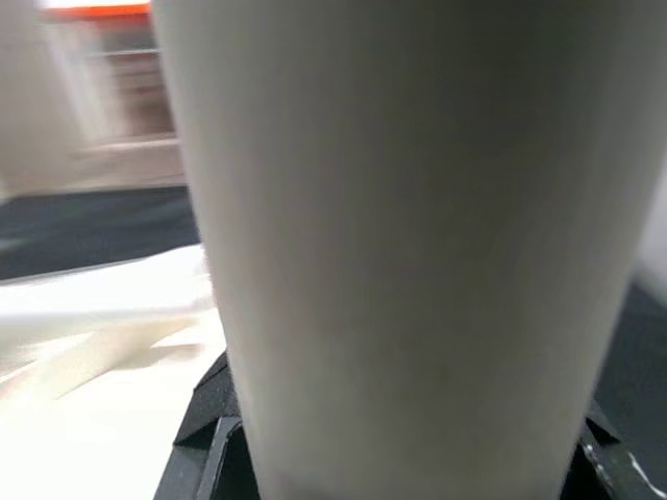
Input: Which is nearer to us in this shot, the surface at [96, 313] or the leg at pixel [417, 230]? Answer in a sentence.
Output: In the comparison between the surface at [96, 313] and the leg at pixel [417, 230], the closer to the camera is the leg at pixel [417, 230].
